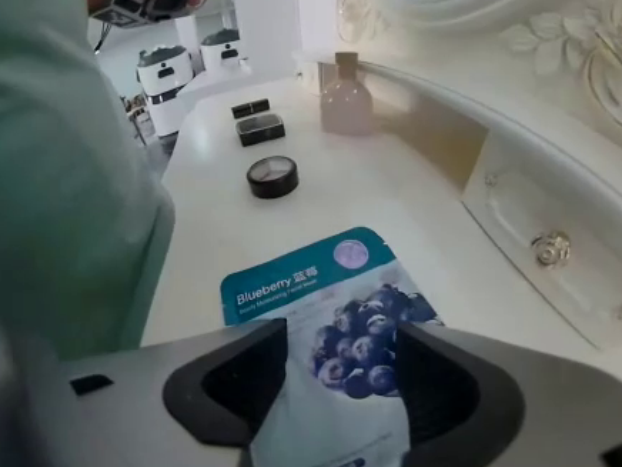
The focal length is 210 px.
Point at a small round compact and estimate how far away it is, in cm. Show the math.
Position in the image: (270, 177)
Edge pixels: (247, 177), (297, 177)
Size in pixels = 297 - 247 = 50 px
True size ≈ 4.9 cm
Distance = focal length · true size / size in pixels = 210 · 4.9 / 50 = 20.6 cm
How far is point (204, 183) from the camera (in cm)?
22.4
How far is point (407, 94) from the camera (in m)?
0.330
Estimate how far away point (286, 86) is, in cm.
54.4
